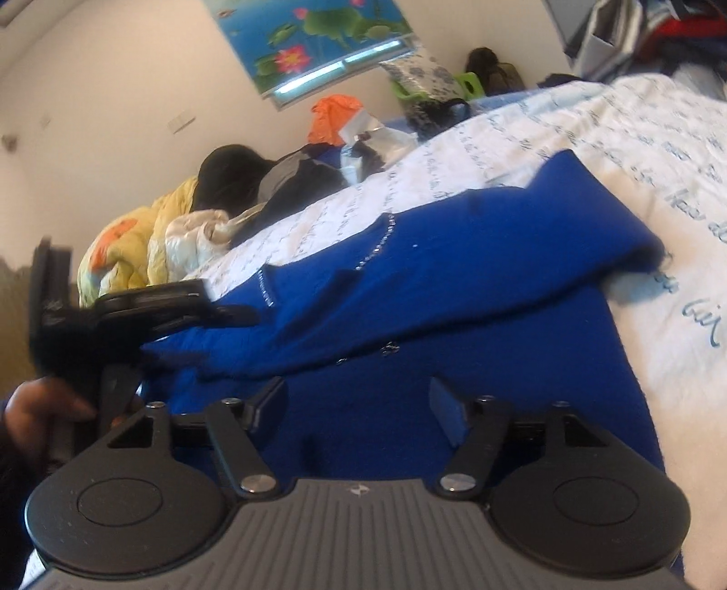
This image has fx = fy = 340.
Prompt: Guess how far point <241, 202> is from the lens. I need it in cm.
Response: 91.1 cm

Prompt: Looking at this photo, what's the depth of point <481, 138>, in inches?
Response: 19.0 in

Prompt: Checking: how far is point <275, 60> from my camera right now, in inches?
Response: 69.6 in

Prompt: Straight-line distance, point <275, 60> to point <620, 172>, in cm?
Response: 230.4 cm

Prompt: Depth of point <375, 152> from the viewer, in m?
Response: 0.704 m

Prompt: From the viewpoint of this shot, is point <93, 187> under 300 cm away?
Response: Yes

